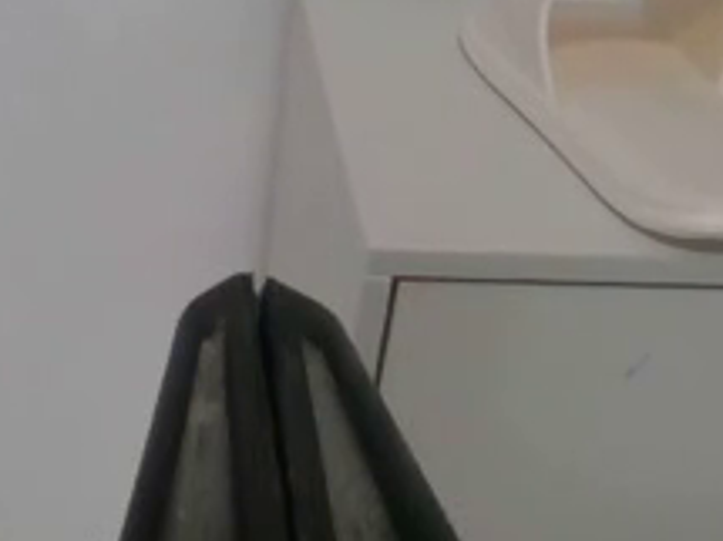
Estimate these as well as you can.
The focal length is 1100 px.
> Estimate the true distance between the surface at (566, 435) and the surface at (250, 156).
A) 540 millimetres B) 145 millimetres C) 280 millimetres D) 1041 millimetres
C
> Now determine: the surface at (274, 186) or the surface at (580, 48), which is farther from the camera?
A) the surface at (580, 48) B) the surface at (274, 186)
B
> Compare the depth of the surface at (250, 156) and the surface at (566, 435). Which is farther?
A) the surface at (566, 435) B) the surface at (250, 156)
B
> Which is the more distant of the surface at (405, 310) and the surface at (280, 223)?
A) the surface at (280, 223) B) the surface at (405, 310)
A
> Kindly provide the distance between the surface at (280, 223) and the surface at (334, 129).
A) 166 millimetres B) 331 millimetres
A
